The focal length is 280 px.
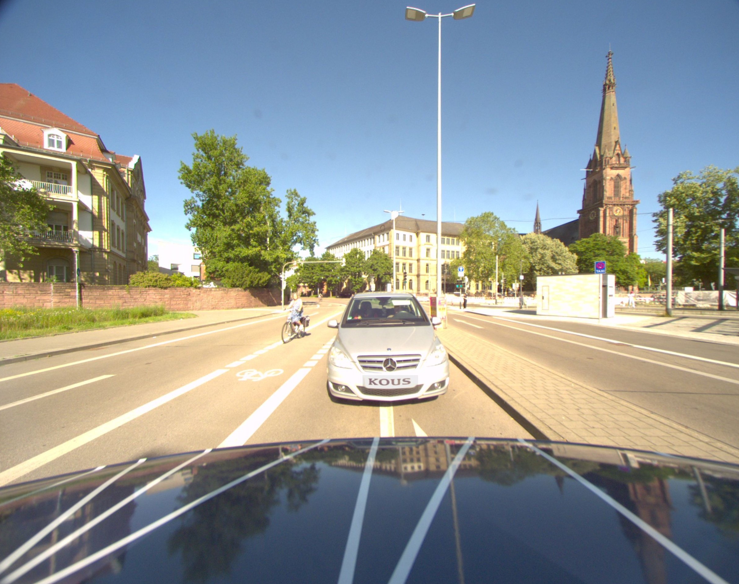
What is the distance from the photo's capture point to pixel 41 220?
71.7 ft

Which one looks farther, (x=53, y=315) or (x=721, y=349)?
(x=53, y=315)

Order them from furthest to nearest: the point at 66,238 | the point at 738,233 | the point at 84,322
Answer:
the point at 738,233 > the point at 66,238 > the point at 84,322

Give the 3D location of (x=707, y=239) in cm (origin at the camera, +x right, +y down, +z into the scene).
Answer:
(4997, -766, 3995)

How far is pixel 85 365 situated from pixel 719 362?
53.3 ft

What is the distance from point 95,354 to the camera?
8988 mm

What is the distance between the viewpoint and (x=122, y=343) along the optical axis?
34.3 feet

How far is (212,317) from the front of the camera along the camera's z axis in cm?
2056

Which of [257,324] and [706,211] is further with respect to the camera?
[706,211]

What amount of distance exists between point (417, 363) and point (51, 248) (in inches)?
1606

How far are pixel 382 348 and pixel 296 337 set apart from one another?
6688mm

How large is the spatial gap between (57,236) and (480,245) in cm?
7023

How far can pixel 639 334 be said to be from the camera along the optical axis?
1119 cm

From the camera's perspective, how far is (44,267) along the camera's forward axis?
1122 inches

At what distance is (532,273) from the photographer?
225ft

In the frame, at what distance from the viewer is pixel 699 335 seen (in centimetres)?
1104

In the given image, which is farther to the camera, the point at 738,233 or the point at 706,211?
the point at 706,211

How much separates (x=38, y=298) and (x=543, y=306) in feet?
113

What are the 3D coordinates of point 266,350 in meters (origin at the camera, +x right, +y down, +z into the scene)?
(-3.26, 1.86, 9.04)

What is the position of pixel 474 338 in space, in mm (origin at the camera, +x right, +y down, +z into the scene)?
(3816, 1677, 9958)

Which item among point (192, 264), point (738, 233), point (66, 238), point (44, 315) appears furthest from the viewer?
point (192, 264)

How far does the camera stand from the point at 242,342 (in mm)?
10648

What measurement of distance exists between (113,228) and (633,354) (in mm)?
47068
